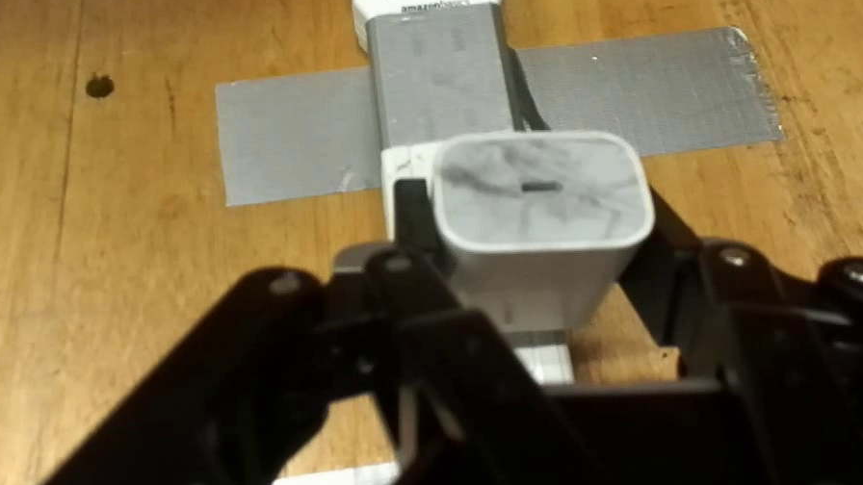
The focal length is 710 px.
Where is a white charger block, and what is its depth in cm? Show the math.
Location: (541, 195)
Edges: (441, 234), (651, 227)
Size in the image = √((651 − 441)² + (234 − 227)²) = 210 px
Physical size ≈ 4.1 cm
Distance from the camera = focal length × physical size / size in the image = 710 × 4.1 / 210 = 13.9 cm
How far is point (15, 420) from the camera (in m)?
0.20
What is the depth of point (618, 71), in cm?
24.9
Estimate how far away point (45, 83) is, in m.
0.25
